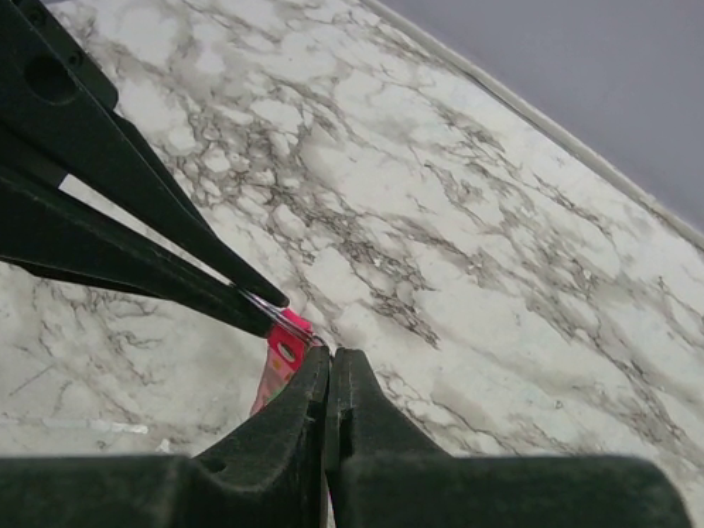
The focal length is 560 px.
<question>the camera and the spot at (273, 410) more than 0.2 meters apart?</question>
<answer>No</answer>
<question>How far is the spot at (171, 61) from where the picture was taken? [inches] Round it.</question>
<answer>Around 23 inches</answer>
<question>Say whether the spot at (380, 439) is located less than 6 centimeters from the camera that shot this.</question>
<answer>No</answer>
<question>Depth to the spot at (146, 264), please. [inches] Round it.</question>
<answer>Around 5 inches</answer>
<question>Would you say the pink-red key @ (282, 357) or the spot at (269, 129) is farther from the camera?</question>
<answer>The spot at (269, 129)</answer>
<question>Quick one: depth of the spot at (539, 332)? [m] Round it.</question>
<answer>Around 0.46 meters</answer>
